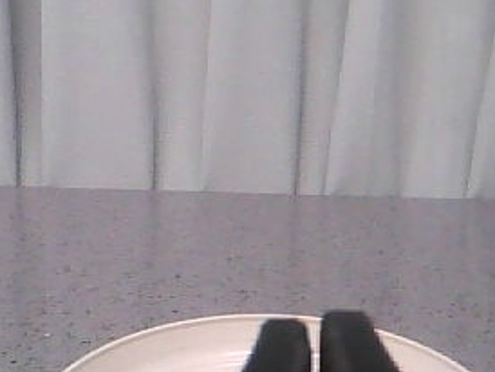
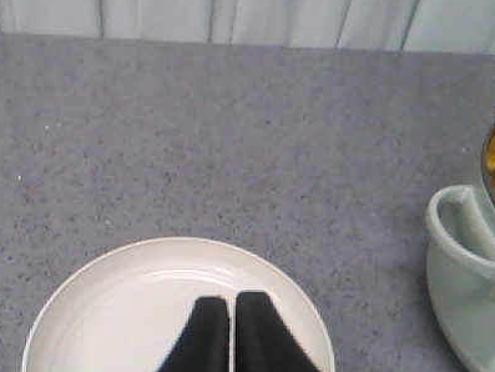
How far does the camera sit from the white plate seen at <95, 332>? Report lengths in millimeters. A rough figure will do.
421
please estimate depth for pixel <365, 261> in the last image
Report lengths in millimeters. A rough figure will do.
510
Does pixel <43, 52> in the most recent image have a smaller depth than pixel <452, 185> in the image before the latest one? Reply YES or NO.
YES
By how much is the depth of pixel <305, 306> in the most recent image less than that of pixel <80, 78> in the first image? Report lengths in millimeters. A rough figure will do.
352
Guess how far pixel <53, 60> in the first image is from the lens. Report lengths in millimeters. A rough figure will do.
784
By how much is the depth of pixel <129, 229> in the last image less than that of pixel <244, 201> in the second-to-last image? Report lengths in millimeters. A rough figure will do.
282
